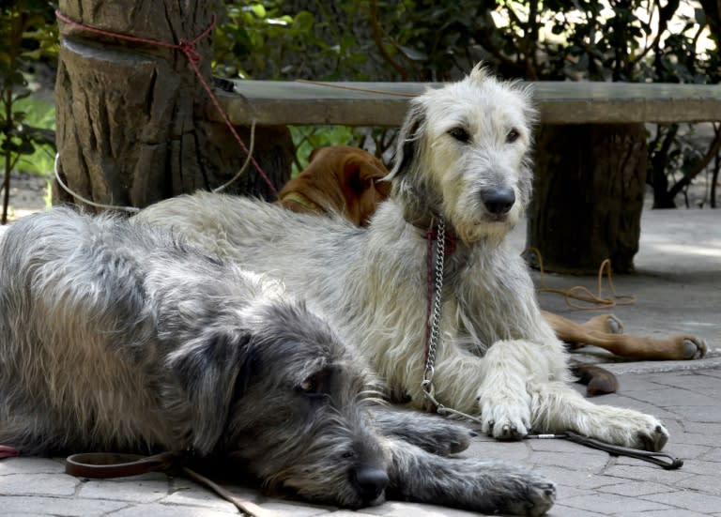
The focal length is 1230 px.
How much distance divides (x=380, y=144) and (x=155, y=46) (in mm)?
4521

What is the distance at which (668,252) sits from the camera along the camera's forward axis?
10.3 metres

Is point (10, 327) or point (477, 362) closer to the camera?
point (10, 327)

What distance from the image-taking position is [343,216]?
23.7 feet

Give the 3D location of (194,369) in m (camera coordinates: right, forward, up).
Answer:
(-0.52, 3.83, -0.35)

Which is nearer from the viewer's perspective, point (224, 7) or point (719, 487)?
point (719, 487)

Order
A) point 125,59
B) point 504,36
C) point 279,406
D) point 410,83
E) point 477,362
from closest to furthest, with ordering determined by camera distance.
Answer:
point 279,406, point 477,362, point 125,59, point 410,83, point 504,36

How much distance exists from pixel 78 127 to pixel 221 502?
158 inches

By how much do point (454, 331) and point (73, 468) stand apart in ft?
6.97

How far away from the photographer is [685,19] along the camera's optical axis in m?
11.8

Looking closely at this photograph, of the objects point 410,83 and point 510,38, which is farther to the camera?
point 510,38

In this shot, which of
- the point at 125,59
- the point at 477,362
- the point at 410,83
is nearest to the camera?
the point at 477,362

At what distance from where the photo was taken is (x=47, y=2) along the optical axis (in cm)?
855

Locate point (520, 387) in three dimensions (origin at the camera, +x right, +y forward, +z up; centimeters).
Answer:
(67, 512, -54)

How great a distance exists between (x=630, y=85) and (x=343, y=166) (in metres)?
2.59

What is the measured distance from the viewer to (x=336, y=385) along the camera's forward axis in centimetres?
395

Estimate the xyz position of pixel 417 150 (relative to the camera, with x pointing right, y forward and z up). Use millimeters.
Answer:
(265, 5734, 504)

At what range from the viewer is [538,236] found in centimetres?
945

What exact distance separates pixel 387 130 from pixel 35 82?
7364 mm

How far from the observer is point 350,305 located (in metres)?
6.02

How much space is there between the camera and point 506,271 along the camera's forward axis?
5.63 metres

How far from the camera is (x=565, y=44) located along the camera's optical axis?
44.6ft

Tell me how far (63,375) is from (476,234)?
197cm
